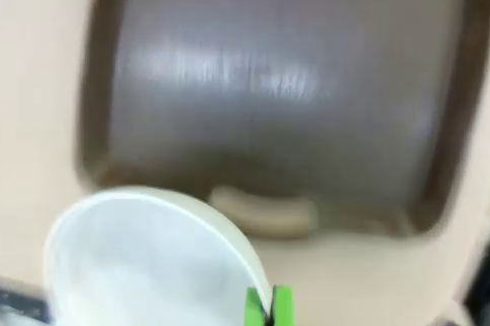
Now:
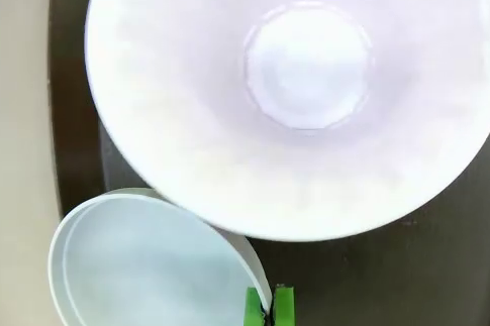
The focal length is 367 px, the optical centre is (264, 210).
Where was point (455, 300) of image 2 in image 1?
[393, 110]
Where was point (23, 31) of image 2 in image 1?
out of view
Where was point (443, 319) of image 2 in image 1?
[383, 125]
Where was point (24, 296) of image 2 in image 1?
[15, 83]
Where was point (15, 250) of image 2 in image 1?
[23, 36]
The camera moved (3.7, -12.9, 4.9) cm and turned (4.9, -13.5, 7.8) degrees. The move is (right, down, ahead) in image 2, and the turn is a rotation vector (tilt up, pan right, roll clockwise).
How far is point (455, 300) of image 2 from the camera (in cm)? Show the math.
Match in image 1: (393, 110)
Lens distortion: too large to triangulate
Depth ≈ 19.7 cm
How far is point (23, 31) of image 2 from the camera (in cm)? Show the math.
Match in image 1: out of view, so can't triangulate
Depth ≈ 18.9 cm
